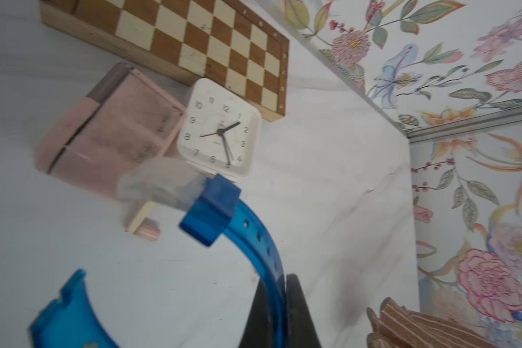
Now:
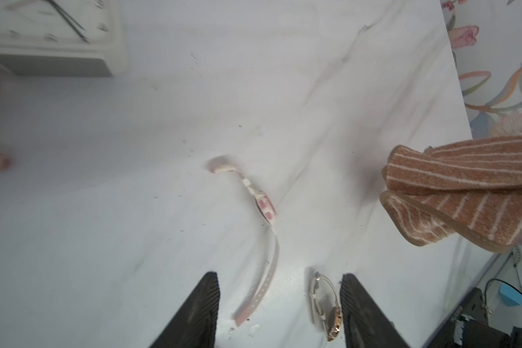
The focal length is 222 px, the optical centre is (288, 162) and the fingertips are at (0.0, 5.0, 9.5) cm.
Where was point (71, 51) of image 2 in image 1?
[219, 169]
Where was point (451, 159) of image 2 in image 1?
[427, 328]
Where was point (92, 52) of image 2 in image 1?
[228, 172]
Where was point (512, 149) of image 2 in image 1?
[468, 339]
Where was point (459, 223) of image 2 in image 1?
out of view
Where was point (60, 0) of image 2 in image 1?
[227, 137]
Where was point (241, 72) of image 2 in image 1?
[293, 201]
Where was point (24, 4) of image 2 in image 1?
[209, 136]
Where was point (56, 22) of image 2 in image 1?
[220, 149]
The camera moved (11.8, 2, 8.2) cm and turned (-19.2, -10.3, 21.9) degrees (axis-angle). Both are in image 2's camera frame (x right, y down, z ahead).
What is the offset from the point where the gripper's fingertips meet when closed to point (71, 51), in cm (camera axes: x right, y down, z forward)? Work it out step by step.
Match in image 1: (219, 169)
Lens distortion: small
With the camera's turn undone = (219, 169) rotated by (19.2, 10.3, -21.9) degrees = (252, 113)
Parallax in x = 252 - 71 = 181 px
Pixels from centre = 252 - 288 = -36 px
Depth = (focal length * move right - pixels from centre * move ahead) / parallax = (222 * 11.8 - (-36) * 8.2) / 181 = (2619.6 - (-295.2)) / 181 = 2914.8 / 181 = 16.1 cm
Right of the camera ≈ -15.7 cm
Down from the camera ≈ -7.6 cm
Offset = (right, down, depth) - fingertips = (-15.7, -7.6, 16.1) - (0.0, 5.0, 9.5) = (-15.7, -12.6, 6.6) cm
Between the fingers? no
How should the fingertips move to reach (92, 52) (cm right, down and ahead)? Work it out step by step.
Match in image 1: (228, 172)
Lens distortion: small
With the camera's turn undone = (228, 172) rotated by (19.2, 10.3, -21.9) degrees = (261, 113)
Parallax in x = 261 - 92 = 169 px
Pixels from centre = 261 - 288 = -27 px
Depth = (focal length * move right - pixels from centre * move ahead) / parallax = (222 * 11.8 - (-27) * 8.2) / 169 = (2619.6 - (-221.4)) / 169 = 2841 / 169 = 16.8 cm
Right of the camera ≈ -14.8 cm
Down from the camera ≈ -7.8 cm
Offset = (right, down, depth) - fingertips = (-14.8, -7.8, 16.8) - (0.0, 5.0, 9.5) = (-14.8, -12.8, 7.3) cm
Between the fingers? no
